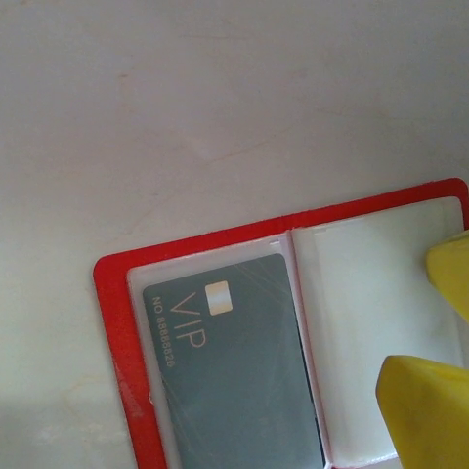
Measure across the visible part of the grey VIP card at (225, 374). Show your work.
True span ≈ 5.6 cm
Endpoints: (163, 387), (303, 360)
Span in pixels = √((303 − 163)² + (387 − 360)²) = 143 px
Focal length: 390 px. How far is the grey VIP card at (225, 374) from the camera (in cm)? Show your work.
Depth = focal length × true span ÷ span in pixels = 390 × 5.6 ÷ 143 = 15.3 cm
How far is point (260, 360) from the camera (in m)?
0.149
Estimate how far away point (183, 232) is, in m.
0.145
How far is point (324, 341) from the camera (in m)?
0.155
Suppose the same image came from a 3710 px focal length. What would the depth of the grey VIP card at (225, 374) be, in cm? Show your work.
Depth = focal length × true span ÷ span in pixels = 3710 × 5.6 ÷ 143 = 145.3 cm
